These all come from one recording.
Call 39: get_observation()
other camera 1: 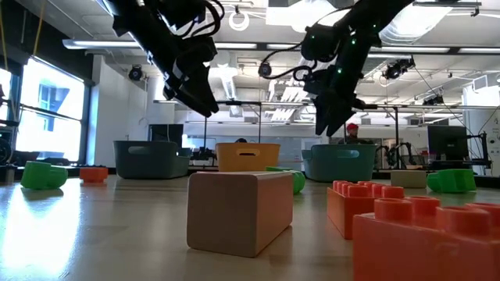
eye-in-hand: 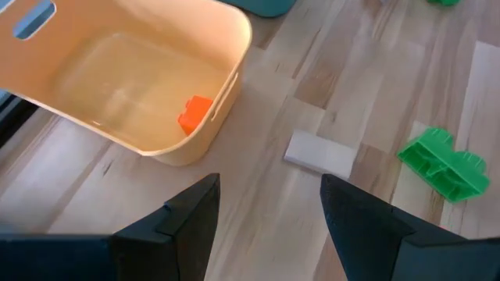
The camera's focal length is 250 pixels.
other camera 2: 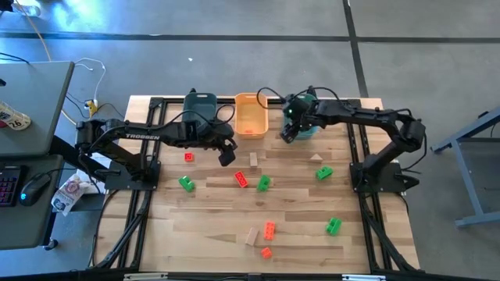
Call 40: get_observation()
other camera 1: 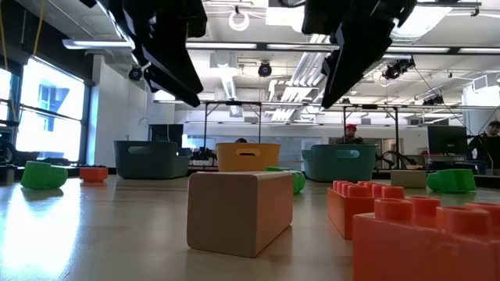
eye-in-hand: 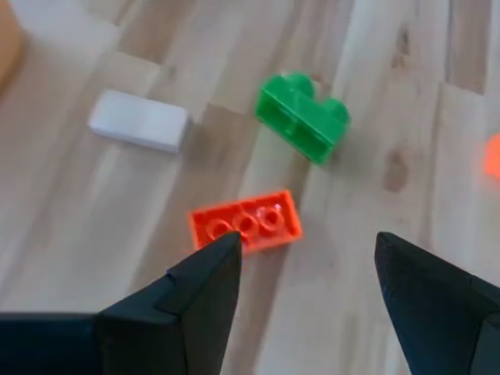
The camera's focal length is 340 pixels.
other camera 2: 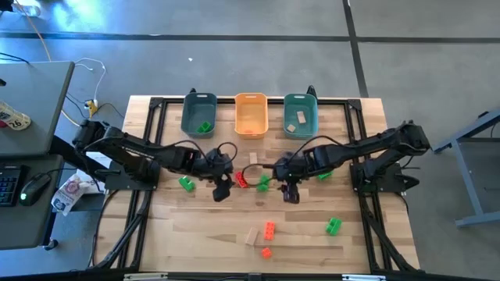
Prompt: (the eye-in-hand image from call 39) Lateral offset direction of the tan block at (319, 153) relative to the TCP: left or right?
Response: right

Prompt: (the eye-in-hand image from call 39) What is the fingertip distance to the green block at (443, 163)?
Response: ~187 millimeters

